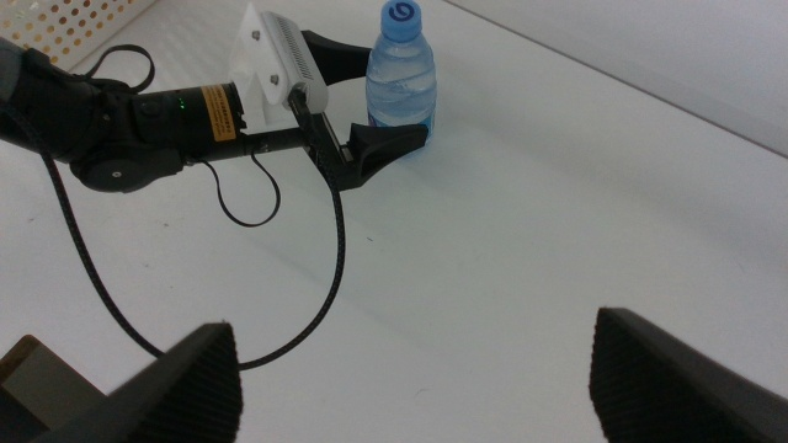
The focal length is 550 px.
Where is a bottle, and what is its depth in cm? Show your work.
Location: (402, 74)
Endpoints: (367, 70), (435, 70)
Apparent size = 435 - 367 = 68 px
Actual size: about 6.1 cm
Distance from the camera = focal length * actual size / apparent size = 550 * 6.1 / 68 = 49.3 cm
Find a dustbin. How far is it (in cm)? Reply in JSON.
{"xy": [86, 25], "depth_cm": 61.2}
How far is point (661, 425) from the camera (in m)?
0.09
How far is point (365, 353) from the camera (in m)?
0.48
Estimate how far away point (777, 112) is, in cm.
58.4
